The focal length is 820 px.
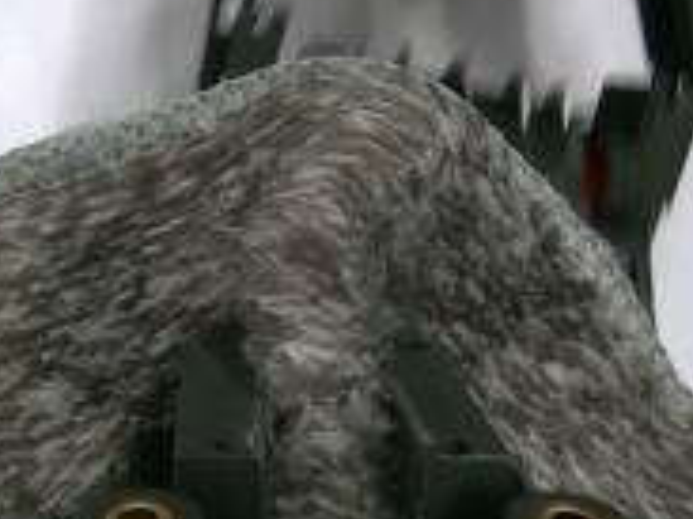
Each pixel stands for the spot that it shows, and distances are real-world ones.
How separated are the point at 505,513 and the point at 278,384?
0.083ft

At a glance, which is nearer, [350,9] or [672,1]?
[672,1]

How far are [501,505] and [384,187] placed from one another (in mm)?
37

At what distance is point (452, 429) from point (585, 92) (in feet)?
0.51

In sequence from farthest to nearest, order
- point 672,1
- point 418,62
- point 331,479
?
point 418,62
point 672,1
point 331,479

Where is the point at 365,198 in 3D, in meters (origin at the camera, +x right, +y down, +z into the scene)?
(0.002, -0.006, 0.092)

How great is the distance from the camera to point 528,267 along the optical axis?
0.10 meters

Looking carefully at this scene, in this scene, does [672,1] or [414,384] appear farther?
[672,1]

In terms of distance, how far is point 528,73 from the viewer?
21.5 centimetres

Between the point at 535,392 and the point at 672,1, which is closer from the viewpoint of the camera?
the point at 535,392

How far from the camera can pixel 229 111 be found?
0.318 ft

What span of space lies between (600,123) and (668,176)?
0.01 m

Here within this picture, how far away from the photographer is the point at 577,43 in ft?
0.73

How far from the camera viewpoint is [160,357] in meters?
0.09

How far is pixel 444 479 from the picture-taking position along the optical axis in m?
0.07

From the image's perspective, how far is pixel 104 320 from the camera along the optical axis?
8.9 centimetres

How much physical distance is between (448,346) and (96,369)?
0.04m

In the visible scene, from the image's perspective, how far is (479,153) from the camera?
0.10m

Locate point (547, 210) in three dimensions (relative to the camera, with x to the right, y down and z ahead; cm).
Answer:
(2.3, -0.6, 10.2)

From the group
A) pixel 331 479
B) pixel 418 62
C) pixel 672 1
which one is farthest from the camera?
pixel 418 62

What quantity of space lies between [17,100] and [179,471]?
0.429 ft

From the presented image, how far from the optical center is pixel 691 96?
0.16 meters

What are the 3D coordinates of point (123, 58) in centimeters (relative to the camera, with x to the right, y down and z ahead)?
(-5.2, -4.6, 18.9)
